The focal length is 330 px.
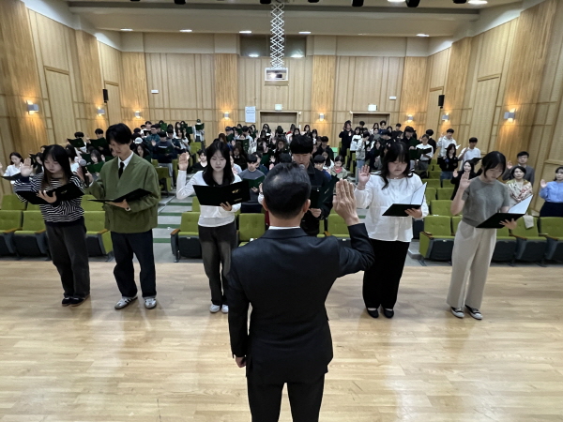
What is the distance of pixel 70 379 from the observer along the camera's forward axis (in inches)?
95.7

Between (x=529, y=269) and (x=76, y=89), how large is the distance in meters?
13.8

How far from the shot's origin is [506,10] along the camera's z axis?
9.55 metres

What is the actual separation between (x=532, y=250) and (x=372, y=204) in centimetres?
337

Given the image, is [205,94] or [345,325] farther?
[205,94]

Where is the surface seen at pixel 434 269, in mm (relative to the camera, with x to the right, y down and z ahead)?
(2056, 786, 4414)

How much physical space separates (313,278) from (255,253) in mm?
224

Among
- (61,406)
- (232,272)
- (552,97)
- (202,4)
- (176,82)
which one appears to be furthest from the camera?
(176,82)

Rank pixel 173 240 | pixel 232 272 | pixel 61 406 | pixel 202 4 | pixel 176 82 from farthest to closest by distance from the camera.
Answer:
pixel 176 82 > pixel 202 4 > pixel 173 240 > pixel 61 406 > pixel 232 272

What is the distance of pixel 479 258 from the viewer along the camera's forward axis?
3.14 meters

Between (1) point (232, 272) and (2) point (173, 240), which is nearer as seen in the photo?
(1) point (232, 272)

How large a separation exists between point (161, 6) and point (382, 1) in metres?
7.15

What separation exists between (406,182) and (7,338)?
373 cm

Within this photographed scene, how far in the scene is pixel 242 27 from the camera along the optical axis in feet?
42.7

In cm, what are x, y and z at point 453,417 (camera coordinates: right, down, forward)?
(113, 136, 216)

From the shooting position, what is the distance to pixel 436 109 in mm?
14367

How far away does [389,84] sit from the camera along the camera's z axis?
15.9 m

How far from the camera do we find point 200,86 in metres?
15.8

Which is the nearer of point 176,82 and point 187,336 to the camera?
point 187,336

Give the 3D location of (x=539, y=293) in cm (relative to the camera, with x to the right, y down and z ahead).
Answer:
(298, 95, 381)

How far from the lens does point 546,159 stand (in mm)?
7863

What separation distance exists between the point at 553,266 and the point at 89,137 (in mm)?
13835

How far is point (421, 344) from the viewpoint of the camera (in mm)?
2883
